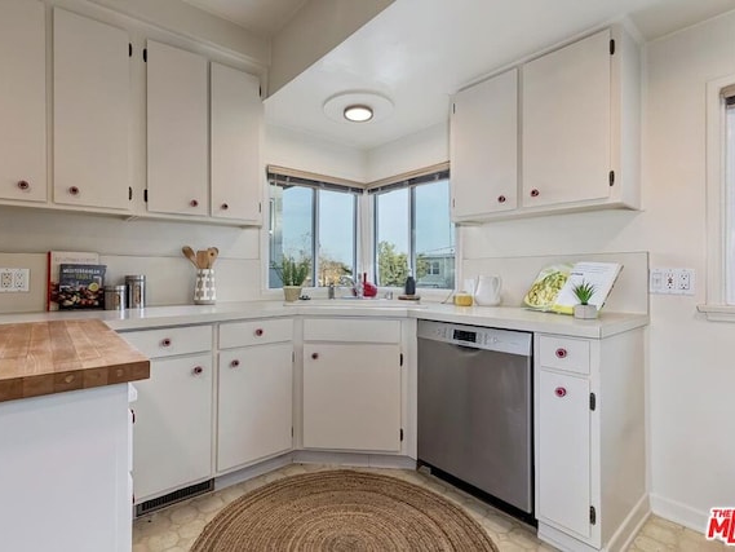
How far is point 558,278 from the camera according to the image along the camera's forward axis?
2.14 meters

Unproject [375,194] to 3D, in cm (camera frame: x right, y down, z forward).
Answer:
(6, -71, 345)

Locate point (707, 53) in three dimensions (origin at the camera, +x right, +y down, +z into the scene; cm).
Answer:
(152, -100, 182)

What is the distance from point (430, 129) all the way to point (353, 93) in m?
0.80

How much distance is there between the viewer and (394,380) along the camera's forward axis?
227 centimetres

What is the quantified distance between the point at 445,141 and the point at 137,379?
254cm

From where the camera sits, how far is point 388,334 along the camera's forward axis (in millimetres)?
2267

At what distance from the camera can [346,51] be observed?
76.4 inches

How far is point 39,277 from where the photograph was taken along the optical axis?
1900mm

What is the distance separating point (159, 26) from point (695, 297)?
2965mm

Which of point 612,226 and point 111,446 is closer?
point 111,446

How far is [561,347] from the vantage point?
1634 mm

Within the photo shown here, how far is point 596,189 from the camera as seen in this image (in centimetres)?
184

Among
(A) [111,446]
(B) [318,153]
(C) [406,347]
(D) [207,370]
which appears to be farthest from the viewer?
(B) [318,153]

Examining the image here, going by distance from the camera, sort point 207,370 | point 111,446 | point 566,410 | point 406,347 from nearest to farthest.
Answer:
1. point 111,446
2. point 566,410
3. point 207,370
4. point 406,347

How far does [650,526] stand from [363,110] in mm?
2641

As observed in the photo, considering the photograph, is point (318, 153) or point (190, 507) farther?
point (318, 153)

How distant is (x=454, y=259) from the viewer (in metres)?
2.84

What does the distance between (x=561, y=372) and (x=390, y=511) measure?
1.02 meters

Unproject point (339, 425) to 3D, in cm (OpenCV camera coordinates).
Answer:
(-17, 87, 227)

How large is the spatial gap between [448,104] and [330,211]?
1246 mm

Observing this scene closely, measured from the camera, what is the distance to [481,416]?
1.90 meters
